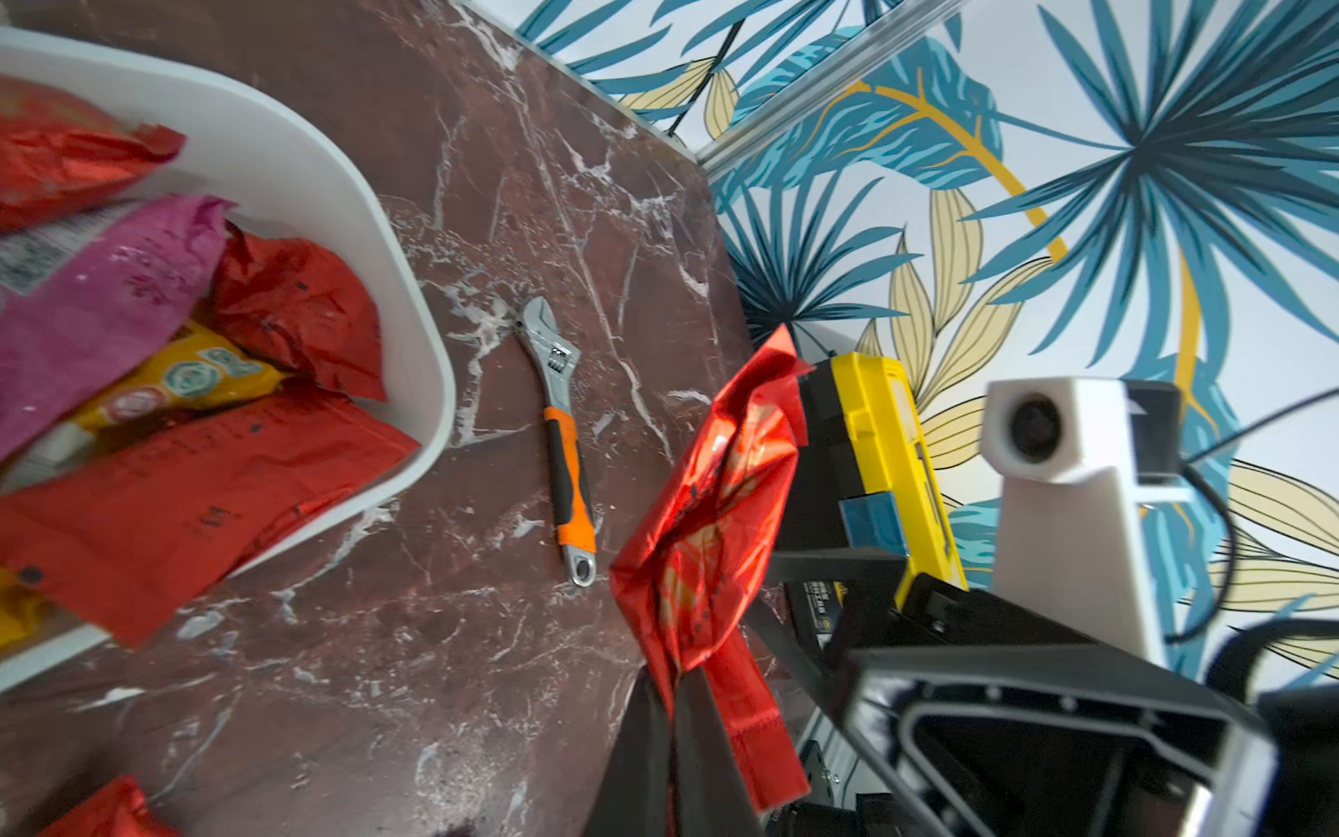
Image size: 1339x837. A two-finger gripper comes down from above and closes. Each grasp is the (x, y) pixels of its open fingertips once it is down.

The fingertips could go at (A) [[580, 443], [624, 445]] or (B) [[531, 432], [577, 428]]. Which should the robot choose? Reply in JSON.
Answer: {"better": "B", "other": "misses"}

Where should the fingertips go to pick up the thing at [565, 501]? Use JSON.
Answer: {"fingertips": [[527, 425], [581, 430]]}

